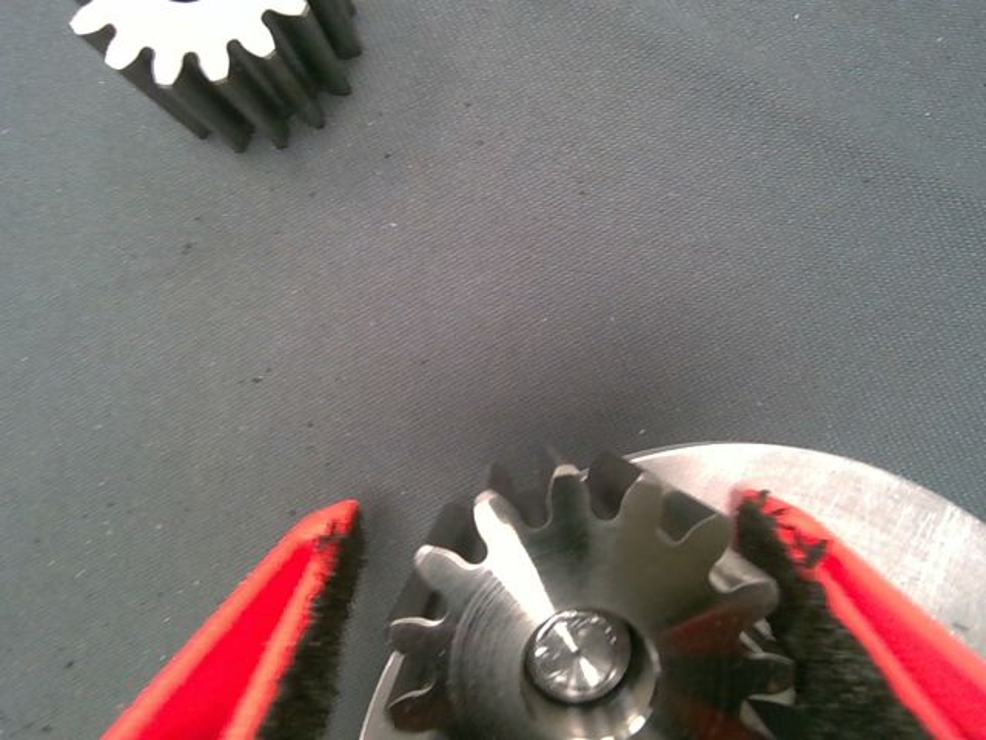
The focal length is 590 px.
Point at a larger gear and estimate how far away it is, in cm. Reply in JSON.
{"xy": [617, 558], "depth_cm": 7.2}
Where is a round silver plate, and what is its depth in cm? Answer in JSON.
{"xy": [878, 500], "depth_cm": 10.1}
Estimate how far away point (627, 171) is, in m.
0.112
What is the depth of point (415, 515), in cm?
11.1
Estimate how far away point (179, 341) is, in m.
0.113
